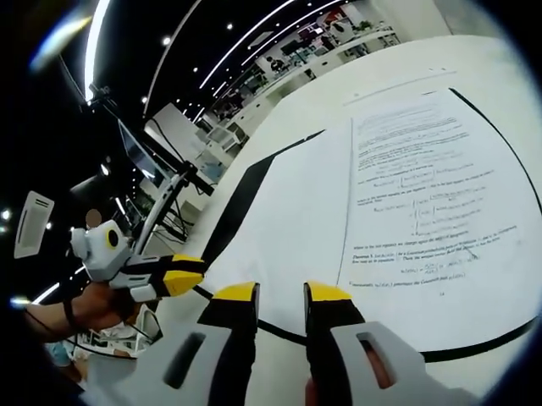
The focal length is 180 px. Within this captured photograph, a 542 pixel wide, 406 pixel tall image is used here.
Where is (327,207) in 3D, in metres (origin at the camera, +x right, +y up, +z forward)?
(0.050, -0.001, 0.175)

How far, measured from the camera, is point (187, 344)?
0.041 m

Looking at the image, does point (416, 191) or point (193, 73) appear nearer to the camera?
point (416, 191)

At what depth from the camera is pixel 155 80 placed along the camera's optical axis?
7.248 feet

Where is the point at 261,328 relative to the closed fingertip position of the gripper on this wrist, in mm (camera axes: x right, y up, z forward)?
(-20, -54, 16)

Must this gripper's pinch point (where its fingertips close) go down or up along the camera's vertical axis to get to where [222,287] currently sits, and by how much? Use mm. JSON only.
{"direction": "down", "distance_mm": 47}

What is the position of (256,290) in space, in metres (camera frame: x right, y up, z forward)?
(-0.011, -0.045, 0.089)

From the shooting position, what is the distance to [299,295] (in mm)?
133

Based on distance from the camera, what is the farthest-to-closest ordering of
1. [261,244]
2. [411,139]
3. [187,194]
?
1. [187,194]
2. [261,244]
3. [411,139]

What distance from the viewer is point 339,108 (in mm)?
323

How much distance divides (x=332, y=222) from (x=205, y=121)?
5581 millimetres

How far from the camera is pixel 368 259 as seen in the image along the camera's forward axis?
0.365 feet

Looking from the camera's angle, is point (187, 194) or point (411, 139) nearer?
point (411, 139)

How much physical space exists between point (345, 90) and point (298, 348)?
1.735ft

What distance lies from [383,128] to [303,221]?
0.503 ft

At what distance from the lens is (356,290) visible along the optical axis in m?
0.103

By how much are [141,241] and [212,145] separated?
3.191 m

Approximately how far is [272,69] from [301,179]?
5.857 metres

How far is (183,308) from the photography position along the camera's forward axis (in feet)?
0.851

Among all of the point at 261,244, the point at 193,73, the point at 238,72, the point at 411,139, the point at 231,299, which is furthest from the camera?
the point at 238,72

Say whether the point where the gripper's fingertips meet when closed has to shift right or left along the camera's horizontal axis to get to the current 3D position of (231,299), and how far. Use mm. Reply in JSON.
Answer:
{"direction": "left", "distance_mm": 26}

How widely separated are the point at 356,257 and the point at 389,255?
0.087 feet

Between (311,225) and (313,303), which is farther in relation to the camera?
(311,225)

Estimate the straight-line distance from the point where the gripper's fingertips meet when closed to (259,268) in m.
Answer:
0.069

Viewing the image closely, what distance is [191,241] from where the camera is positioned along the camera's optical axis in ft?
1.417

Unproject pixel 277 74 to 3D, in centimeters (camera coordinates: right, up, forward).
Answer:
(-0.5, 407.4, 442.3)

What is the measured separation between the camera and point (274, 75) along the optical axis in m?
4.432
